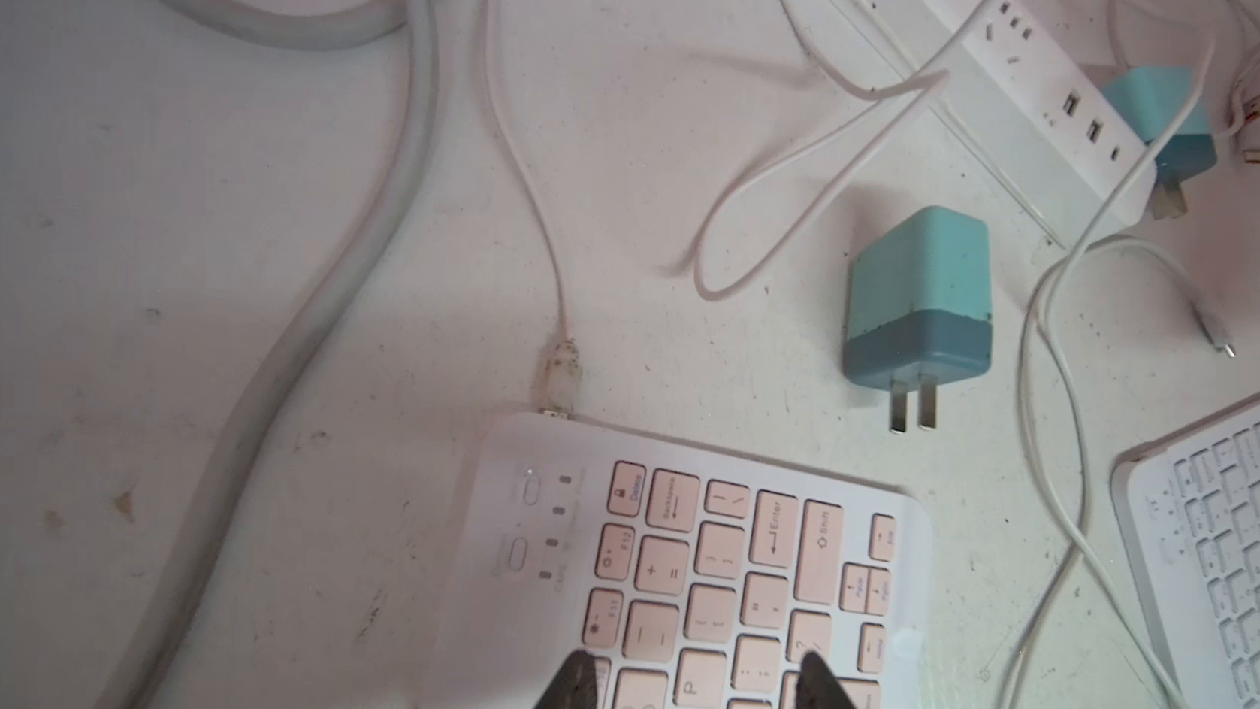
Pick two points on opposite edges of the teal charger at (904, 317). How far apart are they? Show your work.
True span ≈ 4.4 cm
Edge pixels: (847, 314), (991, 323)
Span in the image = √((991 − 847)² + (323 − 314)²) = 144 px
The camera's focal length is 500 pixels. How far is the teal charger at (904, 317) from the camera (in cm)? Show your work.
Depth = focal length × true span ÷ span in the image = 500 × 4.4 ÷ 144 = 15.3 cm
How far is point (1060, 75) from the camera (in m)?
0.20
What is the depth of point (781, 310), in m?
0.17
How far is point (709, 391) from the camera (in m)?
0.16
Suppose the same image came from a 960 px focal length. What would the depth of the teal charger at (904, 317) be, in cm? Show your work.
Depth = focal length × true span ÷ span in the image = 960 × 4.4 ÷ 144 = 29.3 cm
